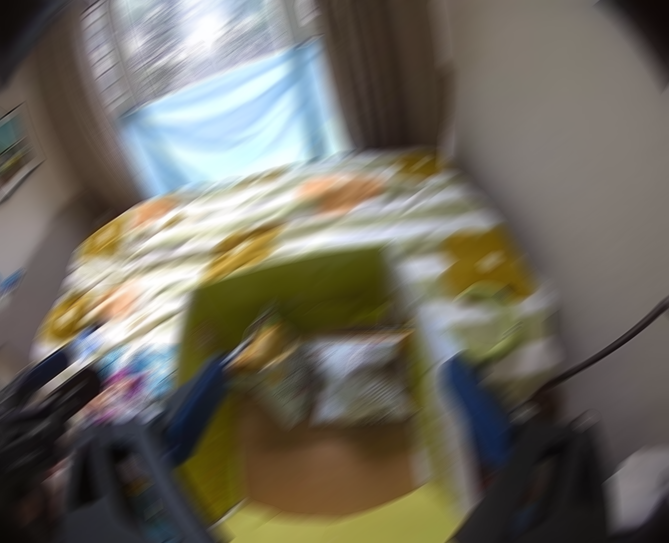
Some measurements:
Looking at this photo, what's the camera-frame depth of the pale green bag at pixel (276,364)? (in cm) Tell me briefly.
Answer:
The depth is 25 centimetres.
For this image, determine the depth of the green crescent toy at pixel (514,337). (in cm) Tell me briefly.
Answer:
Looks like 43 centimetres.
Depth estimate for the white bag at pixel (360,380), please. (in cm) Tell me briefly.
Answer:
Somewhere near 22 centimetres.
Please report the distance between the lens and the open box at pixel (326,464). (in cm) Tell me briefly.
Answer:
23 centimetres.
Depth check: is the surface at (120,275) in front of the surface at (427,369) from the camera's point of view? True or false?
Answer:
False.
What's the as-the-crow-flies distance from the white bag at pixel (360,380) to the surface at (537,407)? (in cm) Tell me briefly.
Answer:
That's roughly 65 centimetres.
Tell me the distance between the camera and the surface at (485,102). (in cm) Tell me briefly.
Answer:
That's 63 centimetres.
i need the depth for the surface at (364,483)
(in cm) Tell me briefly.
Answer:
The depth is 21 centimetres.
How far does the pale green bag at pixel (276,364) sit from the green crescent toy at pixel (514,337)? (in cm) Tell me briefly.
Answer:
~47 centimetres
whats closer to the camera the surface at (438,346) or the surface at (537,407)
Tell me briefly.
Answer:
The nearer one is the surface at (438,346).
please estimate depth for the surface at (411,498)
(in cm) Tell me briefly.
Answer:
Depth: 19 centimetres.
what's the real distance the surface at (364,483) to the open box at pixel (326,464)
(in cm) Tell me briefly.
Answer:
Looks like 5 centimetres.
